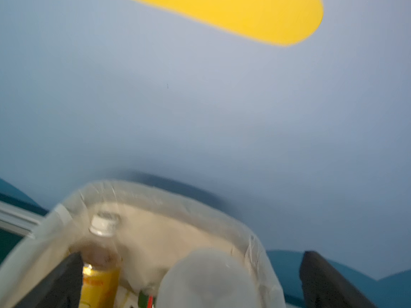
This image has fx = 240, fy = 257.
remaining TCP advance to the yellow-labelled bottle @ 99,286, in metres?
roughly 0.103 metres
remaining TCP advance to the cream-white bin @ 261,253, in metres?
roughly 0.121 metres
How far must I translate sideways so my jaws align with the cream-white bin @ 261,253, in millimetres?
86 millimetres to the right
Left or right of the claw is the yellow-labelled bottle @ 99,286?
left
